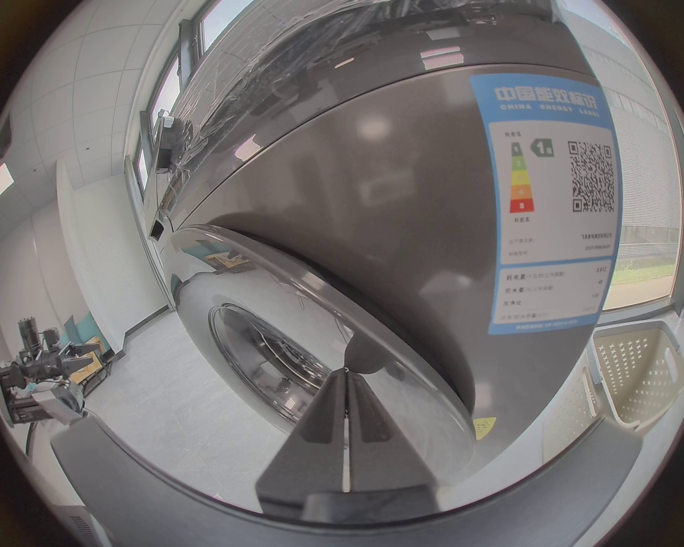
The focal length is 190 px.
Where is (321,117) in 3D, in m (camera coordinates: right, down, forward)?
(-0.009, -0.066, 0.064)

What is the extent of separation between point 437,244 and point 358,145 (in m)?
0.051

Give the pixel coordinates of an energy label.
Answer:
(553, 199)

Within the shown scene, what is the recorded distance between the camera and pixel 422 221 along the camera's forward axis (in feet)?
0.225

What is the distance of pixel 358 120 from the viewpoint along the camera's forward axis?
0.060 meters

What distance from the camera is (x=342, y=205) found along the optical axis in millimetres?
79

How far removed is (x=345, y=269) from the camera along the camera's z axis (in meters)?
0.092

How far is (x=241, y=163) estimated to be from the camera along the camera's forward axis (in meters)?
0.088

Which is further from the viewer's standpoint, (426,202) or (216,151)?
(216,151)

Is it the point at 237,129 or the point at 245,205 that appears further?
the point at 245,205

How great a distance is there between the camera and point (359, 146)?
0.212 ft

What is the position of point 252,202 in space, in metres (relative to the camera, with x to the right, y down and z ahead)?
(-0.053, -0.042, 0.100)

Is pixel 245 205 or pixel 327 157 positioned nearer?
pixel 327 157

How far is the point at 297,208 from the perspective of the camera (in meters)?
0.089

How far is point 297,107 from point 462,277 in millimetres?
103

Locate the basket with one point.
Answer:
(635, 370)

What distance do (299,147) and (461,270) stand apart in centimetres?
8.9

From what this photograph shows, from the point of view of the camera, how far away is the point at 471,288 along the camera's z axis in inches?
2.76

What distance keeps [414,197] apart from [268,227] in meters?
0.079
